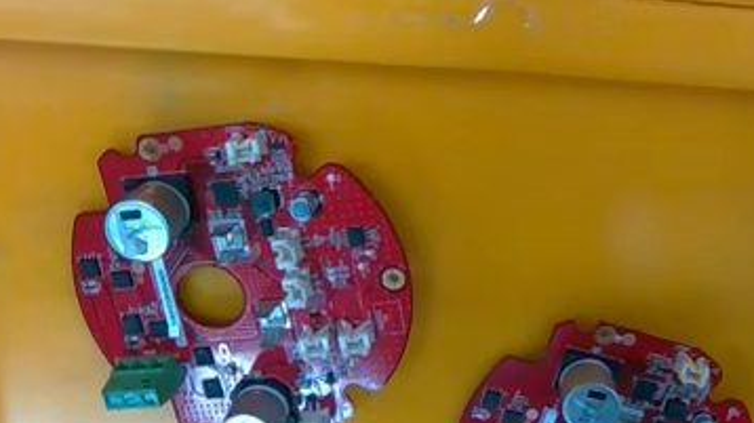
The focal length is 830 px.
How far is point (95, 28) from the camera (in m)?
0.141
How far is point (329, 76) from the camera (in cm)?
21.2
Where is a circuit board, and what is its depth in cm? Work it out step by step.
Position in the image: (325, 287)
Edge pixels: (74, 279), (409, 279)
Apparent span = 409 - 74 = 335 px
Real span ≈ 9.0 cm
Depth = focal length × real span / apparent span = 830 × 9.0 / 335 = 22.3 cm
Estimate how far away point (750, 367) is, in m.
0.258
